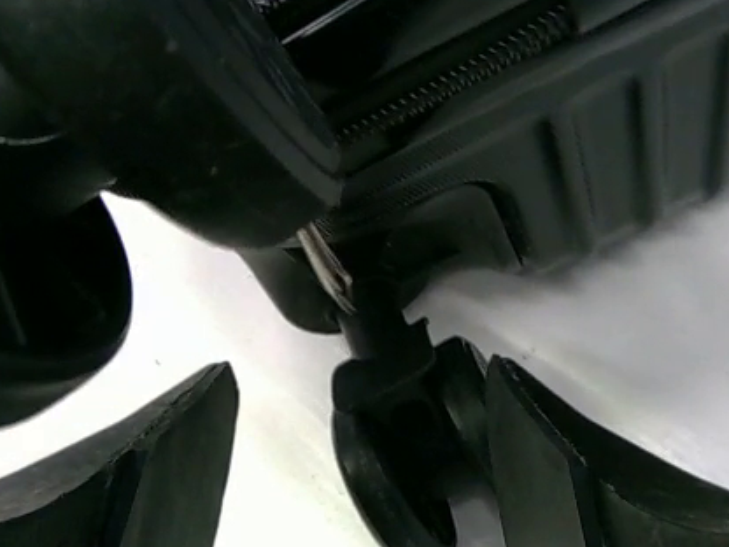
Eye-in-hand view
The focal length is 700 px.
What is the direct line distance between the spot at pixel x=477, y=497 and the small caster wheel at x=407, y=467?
3.1 centimeters

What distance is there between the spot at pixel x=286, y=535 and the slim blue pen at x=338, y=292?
The camera can't see the slim blue pen from here.

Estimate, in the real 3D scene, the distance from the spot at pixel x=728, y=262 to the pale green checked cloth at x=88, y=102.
I don't see the pale green checked cloth anywhere in the frame.

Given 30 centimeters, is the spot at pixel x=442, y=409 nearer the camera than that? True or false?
True

